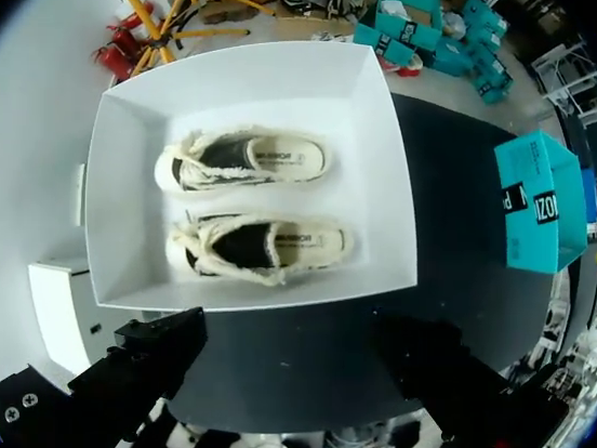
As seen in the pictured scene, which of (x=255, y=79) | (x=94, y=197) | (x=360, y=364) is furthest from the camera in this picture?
(x=360, y=364)

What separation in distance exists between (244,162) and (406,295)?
0.33 m

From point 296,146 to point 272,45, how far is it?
0.506ft

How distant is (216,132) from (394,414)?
0.63 metres

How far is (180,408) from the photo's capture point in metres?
0.32

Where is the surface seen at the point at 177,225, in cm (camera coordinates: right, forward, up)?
(-17.3, 29.7, -0.1)

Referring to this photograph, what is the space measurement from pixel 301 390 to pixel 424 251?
33.4 centimetres

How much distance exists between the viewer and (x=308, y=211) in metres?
0.35

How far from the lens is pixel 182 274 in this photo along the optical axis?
1.080 feet

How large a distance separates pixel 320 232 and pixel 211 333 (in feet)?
0.81

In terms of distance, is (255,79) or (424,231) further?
(424,231)

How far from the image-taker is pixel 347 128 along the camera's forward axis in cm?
35.3

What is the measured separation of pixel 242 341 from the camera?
1.102 feet

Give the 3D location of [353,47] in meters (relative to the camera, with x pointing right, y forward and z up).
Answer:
(0.073, 0.221, 0.225)

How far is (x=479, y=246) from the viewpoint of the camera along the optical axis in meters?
0.37

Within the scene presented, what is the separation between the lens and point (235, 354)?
0.33m

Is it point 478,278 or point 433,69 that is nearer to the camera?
point 478,278

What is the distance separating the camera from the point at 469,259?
364 mm

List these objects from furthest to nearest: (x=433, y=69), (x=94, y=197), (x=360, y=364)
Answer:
(x=433, y=69) > (x=360, y=364) > (x=94, y=197)

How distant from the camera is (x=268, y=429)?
331 mm

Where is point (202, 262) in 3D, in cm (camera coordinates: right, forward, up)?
(-11.8, 26.3, -4.7)

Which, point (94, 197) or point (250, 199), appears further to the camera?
point (250, 199)

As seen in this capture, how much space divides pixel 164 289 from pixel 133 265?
6.8 centimetres
